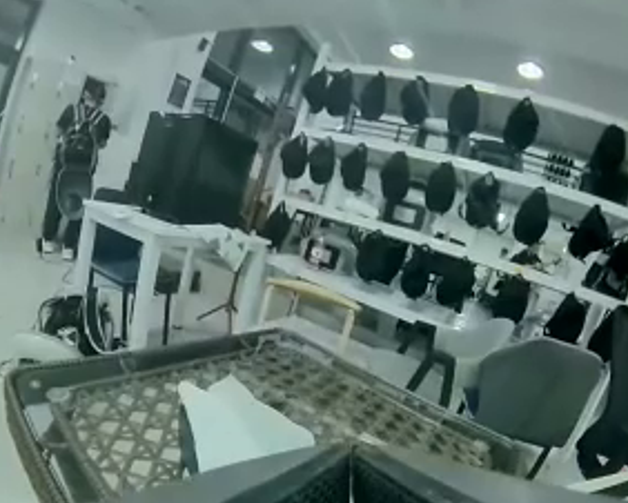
Question: camera distance: point 615,248 less than point 83,67?
Answer: Yes.

Question: What's the z-distance of point 237,168 from the camera in feet?
Answer: From where the picture was taken, point 237,168 is about 5.2 feet away.

Question: Determine whether point 595,466 is located at a distance greater than 2 feet from the camera.
Answer: Yes.

Question: How much more distant from the viewpoint is point 241,107 than point 488,257 in feet?
Answer: With point 488,257 set to zero depth, point 241,107 sits at 14.4 feet.

Question: how far away is point 437,274 from the camera in this shot
Use feet.
Answer: Seen from the camera, point 437,274 lies at a depth of 5.1 feet.

